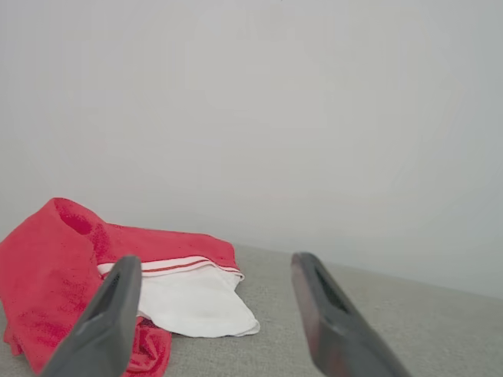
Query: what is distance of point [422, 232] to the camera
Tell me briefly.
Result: Along the camera's viewing axis, point [422, 232] is 67.6 centimetres out.
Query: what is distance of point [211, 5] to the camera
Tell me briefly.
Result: Along the camera's viewing axis, point [211, 5] is 57.9 centimetres out.
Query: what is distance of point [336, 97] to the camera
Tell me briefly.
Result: Along the camera's viewing axis, point [336, 97] is 61.2 centimetres out.
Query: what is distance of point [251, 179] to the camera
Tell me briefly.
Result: Along the camera's viewing axis, point [251, 179] is 65.9 centimetres out.
